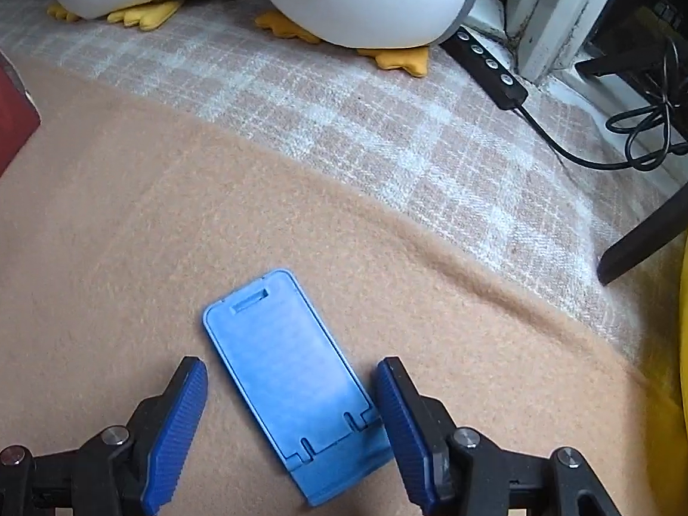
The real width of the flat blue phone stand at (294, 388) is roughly 1.4 inches.
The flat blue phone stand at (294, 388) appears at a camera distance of 4.6 inches.
